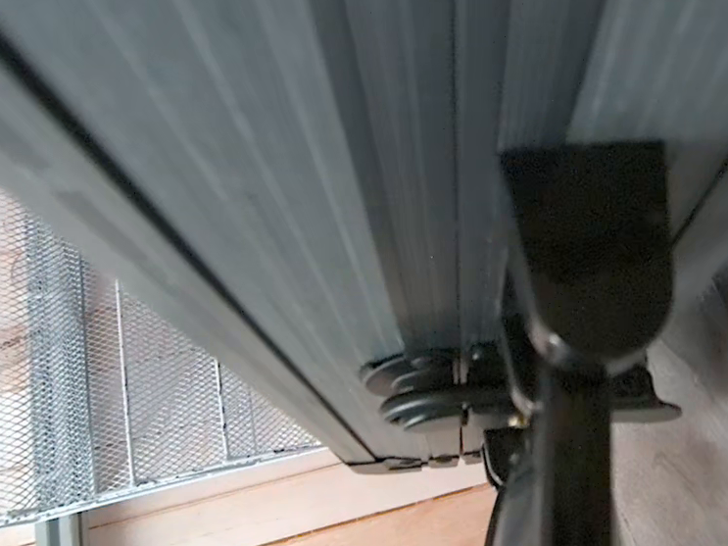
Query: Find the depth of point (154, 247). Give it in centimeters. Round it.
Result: 9 centimeters
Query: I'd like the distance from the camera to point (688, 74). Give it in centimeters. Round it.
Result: 6 centimeters
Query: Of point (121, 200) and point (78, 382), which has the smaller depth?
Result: Point (121, 200)
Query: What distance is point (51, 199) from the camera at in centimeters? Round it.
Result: 8 centimeters
